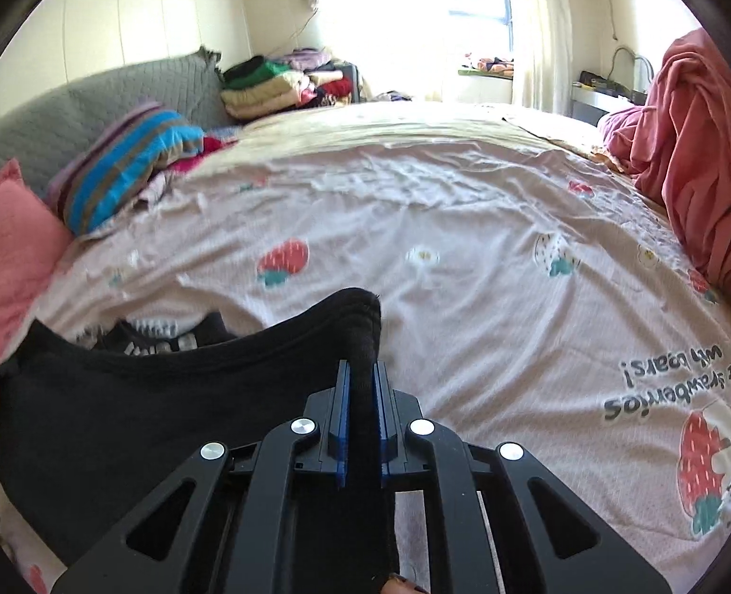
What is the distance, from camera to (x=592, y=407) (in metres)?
0.143

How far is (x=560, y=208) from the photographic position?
320mm

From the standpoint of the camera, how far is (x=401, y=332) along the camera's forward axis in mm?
212

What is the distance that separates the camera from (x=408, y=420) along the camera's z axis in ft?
0.267

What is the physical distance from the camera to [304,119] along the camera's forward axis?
1084 mm

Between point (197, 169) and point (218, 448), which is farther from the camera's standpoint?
point (197, 169)

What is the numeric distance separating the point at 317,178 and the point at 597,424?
48.6cm

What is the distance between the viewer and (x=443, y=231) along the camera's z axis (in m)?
0.309

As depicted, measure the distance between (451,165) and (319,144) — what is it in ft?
1.302

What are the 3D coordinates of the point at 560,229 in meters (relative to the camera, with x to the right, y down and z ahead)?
(0.234, -0.081, 0.286)

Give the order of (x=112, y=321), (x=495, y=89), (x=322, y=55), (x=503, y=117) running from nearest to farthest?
(x=112, y=321), (x=503, y=117), (x=322, y=55), (x=495, y=89)

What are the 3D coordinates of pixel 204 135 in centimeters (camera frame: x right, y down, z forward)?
(-60.0, -60.8, 85.0)

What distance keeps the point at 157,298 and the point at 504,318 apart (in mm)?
357

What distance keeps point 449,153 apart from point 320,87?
158.6 cm

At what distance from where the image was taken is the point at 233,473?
58 millimetres

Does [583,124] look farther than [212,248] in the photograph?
Yes

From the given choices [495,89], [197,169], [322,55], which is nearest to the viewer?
[197,169]

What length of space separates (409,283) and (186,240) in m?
0.330

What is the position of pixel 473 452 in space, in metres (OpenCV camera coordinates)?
(0.030, 0.044, 0.070)

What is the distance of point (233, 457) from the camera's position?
0.066 m

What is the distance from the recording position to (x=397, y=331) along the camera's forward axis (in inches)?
8.37

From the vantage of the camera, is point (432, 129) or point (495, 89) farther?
point (495, 89)

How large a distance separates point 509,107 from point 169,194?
60.19 inches
